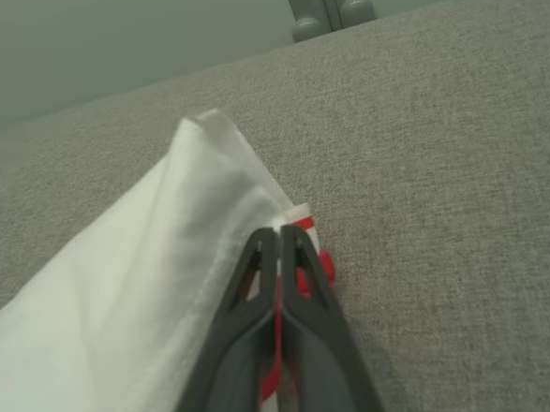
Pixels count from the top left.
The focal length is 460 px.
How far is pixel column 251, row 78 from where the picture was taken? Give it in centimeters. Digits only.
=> 25.6
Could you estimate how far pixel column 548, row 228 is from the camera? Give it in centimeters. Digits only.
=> 13.7
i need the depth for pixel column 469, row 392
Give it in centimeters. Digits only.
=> 11.6
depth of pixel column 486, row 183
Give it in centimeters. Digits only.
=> 15.4
